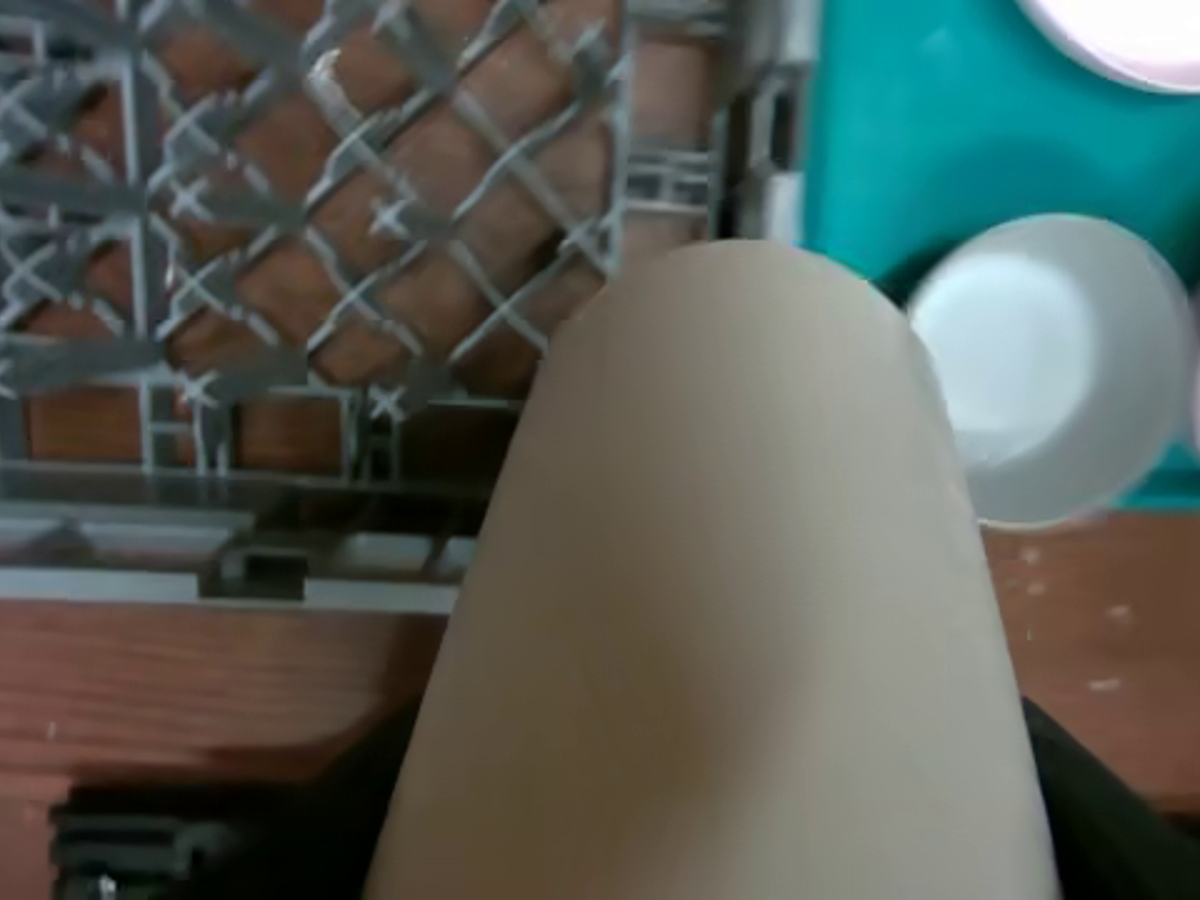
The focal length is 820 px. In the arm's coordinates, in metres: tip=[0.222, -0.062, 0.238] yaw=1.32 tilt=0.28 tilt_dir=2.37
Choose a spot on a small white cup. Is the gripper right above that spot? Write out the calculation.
Small white cup: pixel (721, 576)
Spot straight below the gripper: (624, 406)
Error right in the image ≈ 0.000 m
Error up in the image ≈ 0.026 m, after correcting for the viewing angle (in raw pixels, the point is below the landing spot)
Image right, in the arm's axes = (cos(yaw), sin(yaw)) = (cos(1.32), sin(1.32)) = (0.248, 0.969)
Image up, in the arm's axes = (-sin(yaw), cos(yaw)) = (-0.969, 0.248)
Move = error right × image right + error up × image up = 0.000 × (0.248, 0.969) + 0.026 × (-0.969, 0.248) = (-0.025, 0.006) m
Goal = tip + move = (0.222, -0.062) + (-0.025, 0.006) = (0.197, -0.056) m
Length of the move = √((-0.025)² + 0.006²) = 0.026 m
Lined up (within 0.02 m)? 0.026 ≥ 0.02, so no
